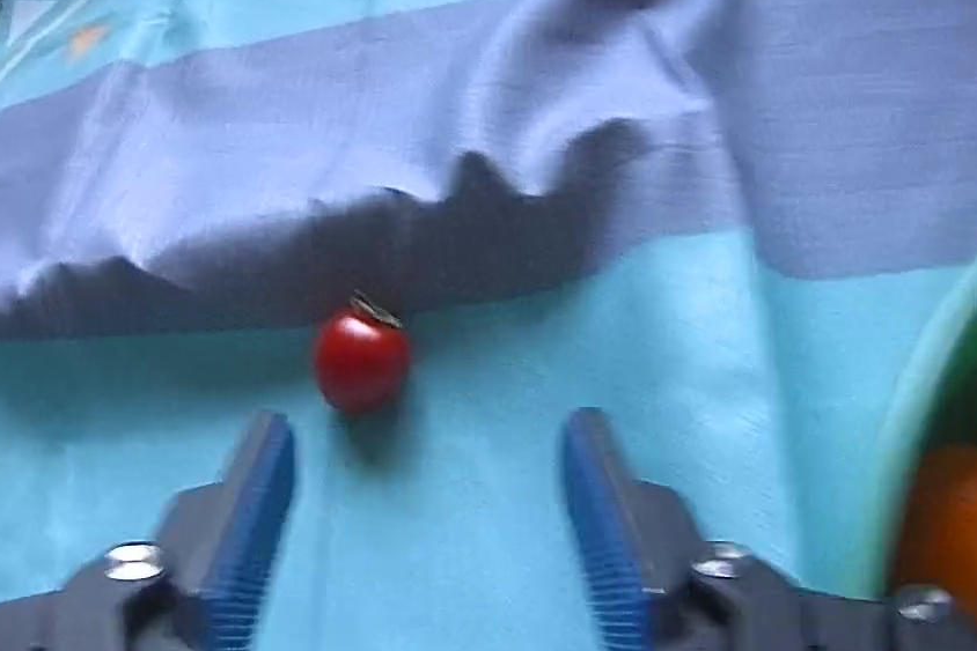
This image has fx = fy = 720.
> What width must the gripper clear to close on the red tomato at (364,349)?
2.7 centimetres
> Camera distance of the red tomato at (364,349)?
19.0 centimetres
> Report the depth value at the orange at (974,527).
10.8 centimetres
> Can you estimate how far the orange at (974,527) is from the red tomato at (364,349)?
15.7 centimetres
